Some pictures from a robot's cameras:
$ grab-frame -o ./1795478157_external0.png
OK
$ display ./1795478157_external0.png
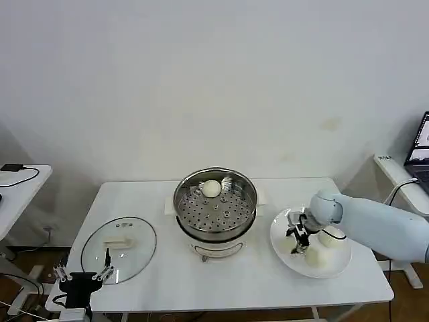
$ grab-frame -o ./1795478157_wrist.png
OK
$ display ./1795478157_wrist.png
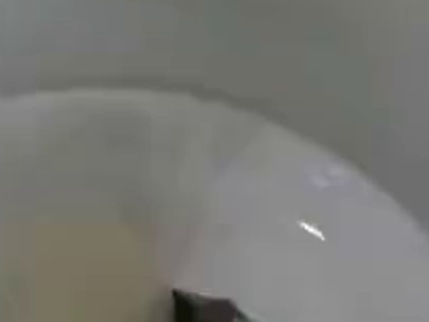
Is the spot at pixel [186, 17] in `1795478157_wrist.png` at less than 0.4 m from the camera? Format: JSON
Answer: {"answer": true}
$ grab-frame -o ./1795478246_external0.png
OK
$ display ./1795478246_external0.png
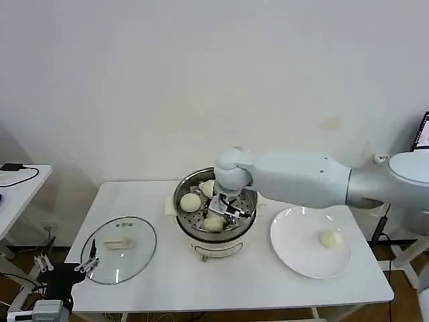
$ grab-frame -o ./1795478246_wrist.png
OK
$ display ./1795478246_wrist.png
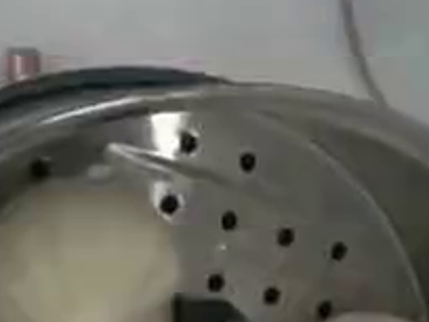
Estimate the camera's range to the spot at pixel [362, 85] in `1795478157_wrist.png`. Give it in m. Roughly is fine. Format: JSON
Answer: {"answer_m": 0.28}
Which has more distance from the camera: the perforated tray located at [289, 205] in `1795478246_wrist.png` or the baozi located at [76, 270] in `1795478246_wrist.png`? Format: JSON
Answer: {"answer": "perforated tray"}
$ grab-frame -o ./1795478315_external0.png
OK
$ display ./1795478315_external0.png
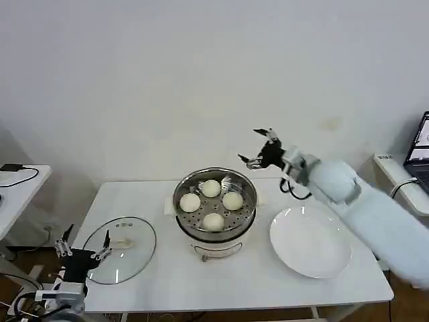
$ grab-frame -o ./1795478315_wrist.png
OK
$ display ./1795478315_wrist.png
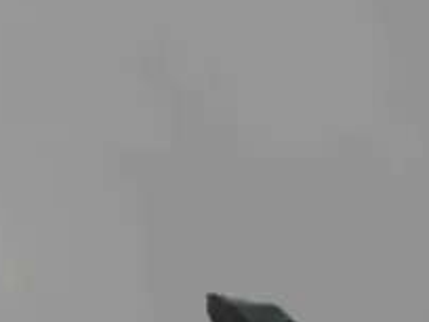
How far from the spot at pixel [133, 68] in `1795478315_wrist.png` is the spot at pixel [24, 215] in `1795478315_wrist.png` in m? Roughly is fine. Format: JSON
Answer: {"answer_m": 0.14}
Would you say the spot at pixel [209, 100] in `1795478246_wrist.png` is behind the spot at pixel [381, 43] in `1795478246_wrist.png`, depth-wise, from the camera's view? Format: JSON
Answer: {"answer": false}
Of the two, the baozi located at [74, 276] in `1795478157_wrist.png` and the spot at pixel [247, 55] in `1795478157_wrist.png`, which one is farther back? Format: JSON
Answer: {"answer": "spot at pixel [247, 55] in `1795478157_wrist.png`"}
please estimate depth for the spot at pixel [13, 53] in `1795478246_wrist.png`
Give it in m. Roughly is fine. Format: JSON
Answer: {"answer_m": 0.35}
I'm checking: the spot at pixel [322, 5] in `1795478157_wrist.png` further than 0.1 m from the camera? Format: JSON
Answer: {"answer": true}
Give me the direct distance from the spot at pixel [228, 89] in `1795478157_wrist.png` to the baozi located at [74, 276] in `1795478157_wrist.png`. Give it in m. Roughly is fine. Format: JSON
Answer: {"answer_m": 0.09}
